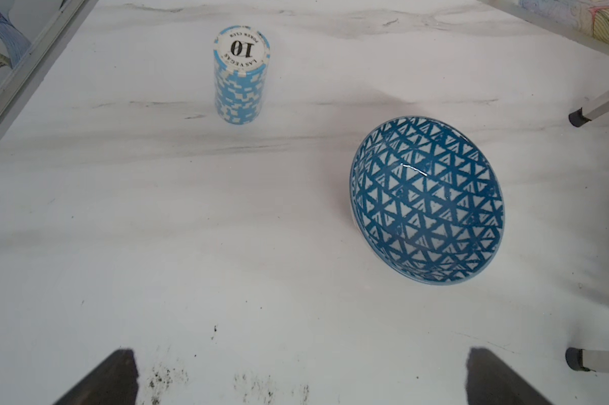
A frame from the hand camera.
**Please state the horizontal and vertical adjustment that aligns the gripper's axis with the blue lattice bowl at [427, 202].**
right by 10.9 cm and down by 6.1 cm

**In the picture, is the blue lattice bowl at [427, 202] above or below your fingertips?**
above

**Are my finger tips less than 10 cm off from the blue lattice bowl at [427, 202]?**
no

